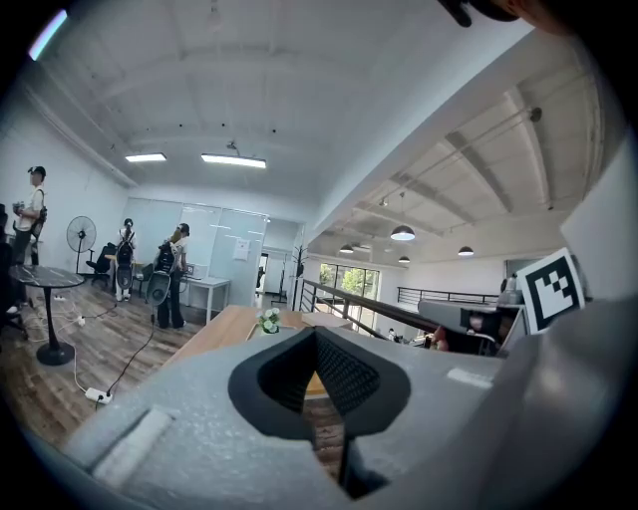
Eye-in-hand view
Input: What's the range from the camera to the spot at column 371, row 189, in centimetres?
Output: approx. 161.9 centimetres
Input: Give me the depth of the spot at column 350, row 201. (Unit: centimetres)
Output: approx. 197.4 centimetres
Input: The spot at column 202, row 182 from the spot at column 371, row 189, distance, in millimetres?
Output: approx. 4086 millimetres
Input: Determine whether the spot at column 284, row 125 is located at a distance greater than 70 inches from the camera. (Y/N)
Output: Y
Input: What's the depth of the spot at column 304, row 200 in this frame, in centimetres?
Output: approx. 386.3 centimetres
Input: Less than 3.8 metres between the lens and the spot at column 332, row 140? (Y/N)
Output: Y
